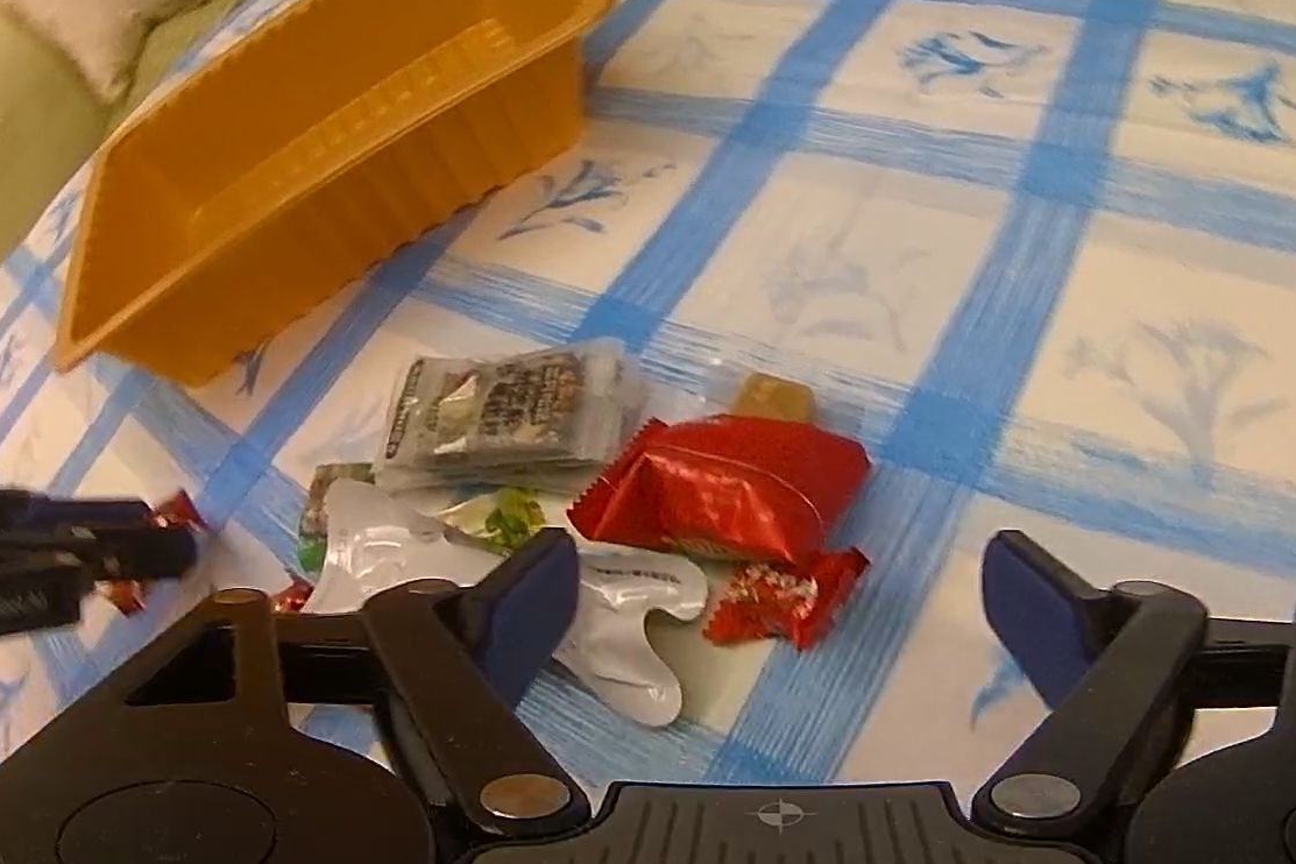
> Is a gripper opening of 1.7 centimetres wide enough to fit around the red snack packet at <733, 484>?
no
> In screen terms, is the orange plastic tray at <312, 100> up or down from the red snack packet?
up
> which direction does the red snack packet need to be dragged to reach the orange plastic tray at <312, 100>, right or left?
left
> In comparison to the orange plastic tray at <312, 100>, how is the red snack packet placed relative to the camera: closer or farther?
closer
